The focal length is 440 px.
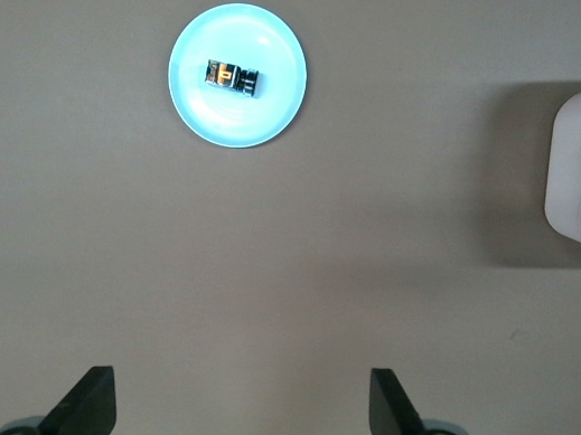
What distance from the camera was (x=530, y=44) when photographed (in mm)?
593

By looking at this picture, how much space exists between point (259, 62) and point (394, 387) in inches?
20.80

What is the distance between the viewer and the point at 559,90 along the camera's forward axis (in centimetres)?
60.3

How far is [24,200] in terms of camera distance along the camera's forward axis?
62.0 cm

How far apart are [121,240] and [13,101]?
0.815 feet

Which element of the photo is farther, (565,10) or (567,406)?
(567,406)

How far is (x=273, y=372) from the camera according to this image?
662 millimetres

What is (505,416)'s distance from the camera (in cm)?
67.6

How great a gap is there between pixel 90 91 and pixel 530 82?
0.604 meters

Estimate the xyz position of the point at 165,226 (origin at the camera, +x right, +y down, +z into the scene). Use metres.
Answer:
(-0.184, 0.013, 0.627)

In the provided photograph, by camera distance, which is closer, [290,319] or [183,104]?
[183,104]

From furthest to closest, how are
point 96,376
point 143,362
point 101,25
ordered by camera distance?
point 143,362
point 101,25
point 96,376

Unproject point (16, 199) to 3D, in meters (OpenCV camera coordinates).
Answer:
(-0.405, -0.027, 0.619)

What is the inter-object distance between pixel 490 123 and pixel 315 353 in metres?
0.415

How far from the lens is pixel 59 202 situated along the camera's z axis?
0.621 m

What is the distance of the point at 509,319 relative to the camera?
2.137 feet

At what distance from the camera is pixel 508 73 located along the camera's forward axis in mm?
599

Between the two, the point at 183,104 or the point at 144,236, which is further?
the point at 144,236

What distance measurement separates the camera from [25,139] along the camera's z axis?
606 mm

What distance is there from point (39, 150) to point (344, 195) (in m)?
0.443

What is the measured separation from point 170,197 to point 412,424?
0.552m

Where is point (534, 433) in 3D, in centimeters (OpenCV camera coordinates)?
(38.0, 33.7, 68.0)

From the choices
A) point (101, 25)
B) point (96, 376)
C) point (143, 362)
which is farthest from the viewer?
point (143, 362)
